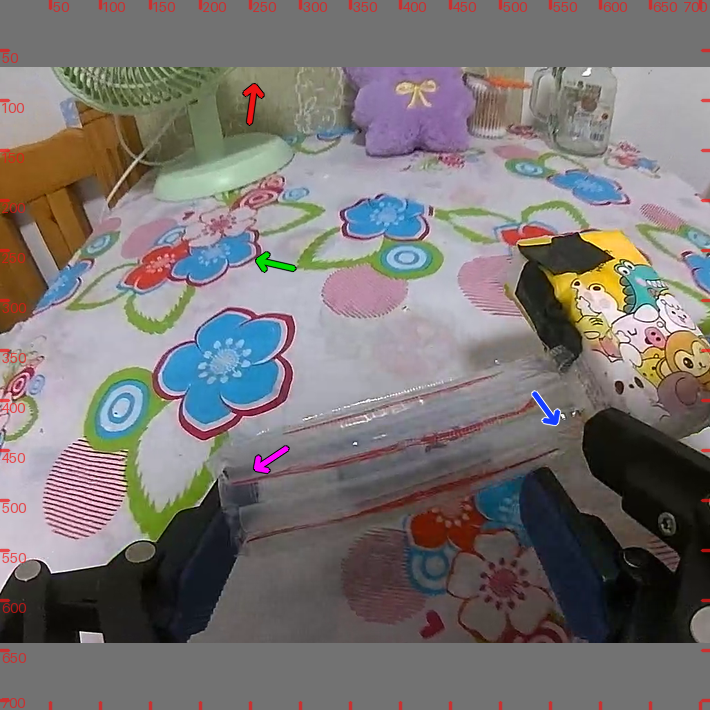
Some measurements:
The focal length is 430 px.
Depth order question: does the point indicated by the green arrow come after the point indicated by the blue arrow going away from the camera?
yes
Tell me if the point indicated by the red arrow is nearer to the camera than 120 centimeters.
yes
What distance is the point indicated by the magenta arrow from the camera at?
Looks like 9.9 centimeters.
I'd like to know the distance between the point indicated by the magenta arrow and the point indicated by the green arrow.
22.6 centimeters
